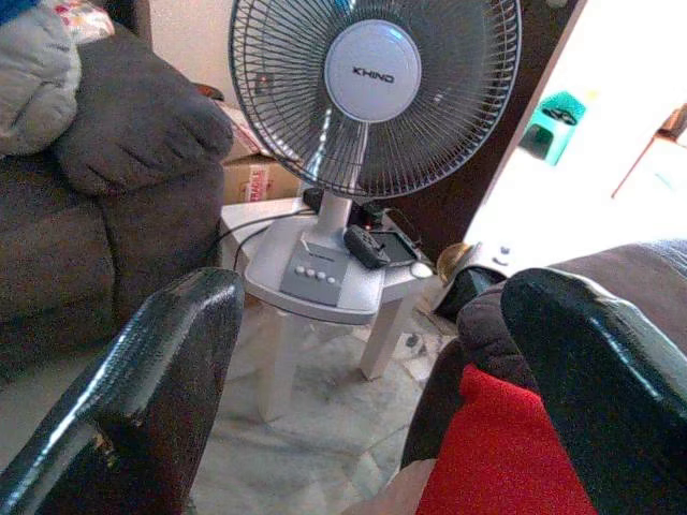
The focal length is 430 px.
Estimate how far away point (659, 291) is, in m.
0.628
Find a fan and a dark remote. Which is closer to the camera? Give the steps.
Fan: at (373, 97), depth ≈ 49.2 cm
Dark remote: at (361, 244), depth ≈ 79.4 cm
Comparison: 49.2 < 79.4
Closer to the camera: fan
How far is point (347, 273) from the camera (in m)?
0.780
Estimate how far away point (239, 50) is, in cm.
53.4
